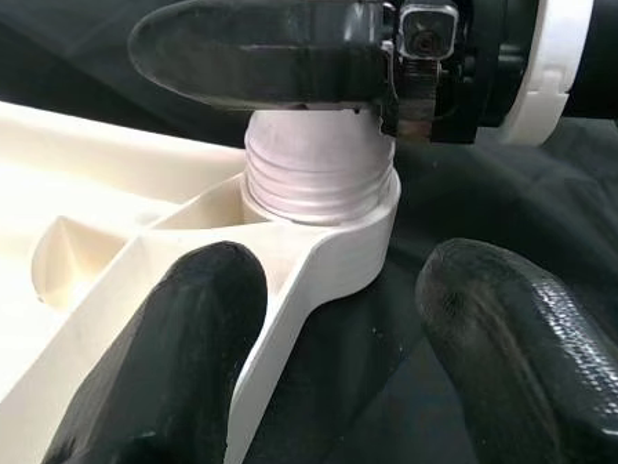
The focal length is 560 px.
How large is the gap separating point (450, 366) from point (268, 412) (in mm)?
104

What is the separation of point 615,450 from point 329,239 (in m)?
0.130

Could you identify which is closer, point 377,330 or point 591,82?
point 591,82

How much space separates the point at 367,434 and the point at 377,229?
0.216 feet

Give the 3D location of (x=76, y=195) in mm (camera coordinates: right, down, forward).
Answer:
(-90, -14, 216)

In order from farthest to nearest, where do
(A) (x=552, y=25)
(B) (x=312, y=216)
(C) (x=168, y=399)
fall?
(B) (x=312, y=216), (A) (x=552, y=25), (C) (x=168, y=399)

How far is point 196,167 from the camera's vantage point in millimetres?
205

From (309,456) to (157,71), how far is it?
0.383 feet

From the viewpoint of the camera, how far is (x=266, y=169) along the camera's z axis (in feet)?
0.593

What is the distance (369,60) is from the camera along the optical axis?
130 millimetres

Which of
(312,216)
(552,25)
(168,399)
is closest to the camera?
(168,399)

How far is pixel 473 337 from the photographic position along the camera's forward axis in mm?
79

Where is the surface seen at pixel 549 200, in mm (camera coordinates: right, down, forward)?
(96, -12, 228)

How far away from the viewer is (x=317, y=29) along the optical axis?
0.126 m

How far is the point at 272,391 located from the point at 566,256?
120 millimetres

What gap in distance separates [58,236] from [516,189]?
177mm

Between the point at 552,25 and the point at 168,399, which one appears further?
the point at 552,25

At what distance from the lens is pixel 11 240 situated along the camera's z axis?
0.205 metres

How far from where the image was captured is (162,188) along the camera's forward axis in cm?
21.1

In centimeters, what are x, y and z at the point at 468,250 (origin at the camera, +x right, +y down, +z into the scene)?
(2.5, 0.3, 8.9)

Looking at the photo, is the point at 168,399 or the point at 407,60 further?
the point at 407,60

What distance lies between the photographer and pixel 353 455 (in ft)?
0.555

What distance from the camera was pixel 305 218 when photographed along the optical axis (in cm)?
18.3
